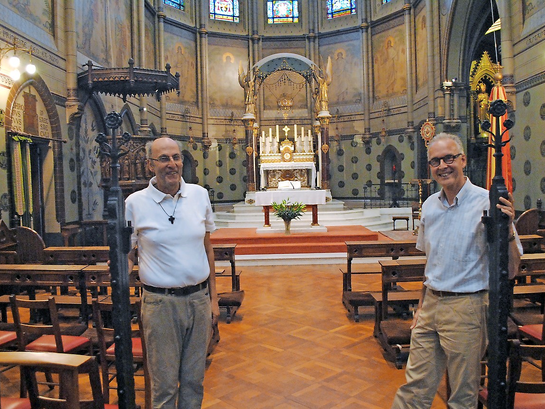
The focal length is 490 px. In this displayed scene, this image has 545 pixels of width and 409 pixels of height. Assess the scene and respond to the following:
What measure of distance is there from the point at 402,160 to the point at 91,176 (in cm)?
1231

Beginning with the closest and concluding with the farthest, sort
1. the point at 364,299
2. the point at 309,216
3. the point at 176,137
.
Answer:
1. the point at 364,299
2. the point at 309,216
3. the point at 176,137

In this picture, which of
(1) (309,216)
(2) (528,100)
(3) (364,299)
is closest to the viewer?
(3) (364,299)

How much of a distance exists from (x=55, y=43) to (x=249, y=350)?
8655 millimetres

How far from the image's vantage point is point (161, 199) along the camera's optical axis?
2835 millimetres

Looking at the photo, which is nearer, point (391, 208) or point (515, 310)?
point (515, 310)

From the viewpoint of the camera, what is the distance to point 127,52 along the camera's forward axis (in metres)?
16.4

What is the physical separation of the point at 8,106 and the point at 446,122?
12856 mm

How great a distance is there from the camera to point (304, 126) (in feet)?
75.8

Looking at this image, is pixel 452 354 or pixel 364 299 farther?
pixel 364 299

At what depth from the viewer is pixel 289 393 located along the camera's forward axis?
4.05 metres

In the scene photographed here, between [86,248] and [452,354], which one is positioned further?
[86,248]

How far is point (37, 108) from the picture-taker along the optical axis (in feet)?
31.2

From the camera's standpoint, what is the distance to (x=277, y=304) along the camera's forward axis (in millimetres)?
6994

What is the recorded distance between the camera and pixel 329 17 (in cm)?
2285

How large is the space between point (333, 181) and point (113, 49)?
452 inches

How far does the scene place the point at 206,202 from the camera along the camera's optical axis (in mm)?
3043

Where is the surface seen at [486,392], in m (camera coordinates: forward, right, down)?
(2.79, 1.22, 1.07)

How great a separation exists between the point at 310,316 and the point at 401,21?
16.9 meters

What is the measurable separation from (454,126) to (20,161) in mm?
13070

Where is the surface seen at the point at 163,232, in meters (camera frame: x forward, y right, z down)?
(2.80, -0.63, 0.16)

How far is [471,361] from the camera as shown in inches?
101

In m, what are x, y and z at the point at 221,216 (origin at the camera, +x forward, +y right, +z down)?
(15.62, -1.64, 0.38)
